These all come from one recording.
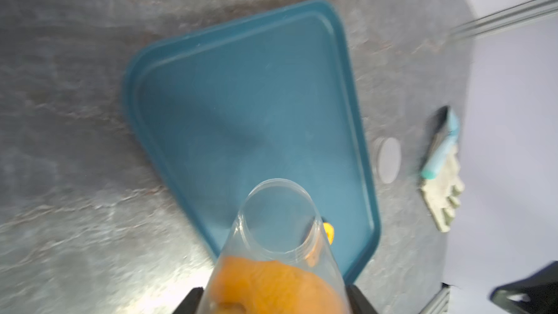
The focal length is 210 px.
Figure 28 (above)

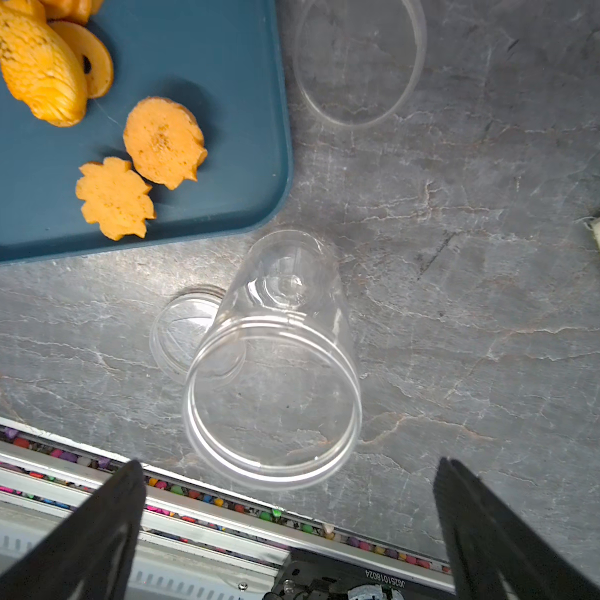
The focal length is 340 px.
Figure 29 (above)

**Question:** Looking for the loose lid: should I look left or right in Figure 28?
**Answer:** right

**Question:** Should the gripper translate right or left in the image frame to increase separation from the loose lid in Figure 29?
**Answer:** right

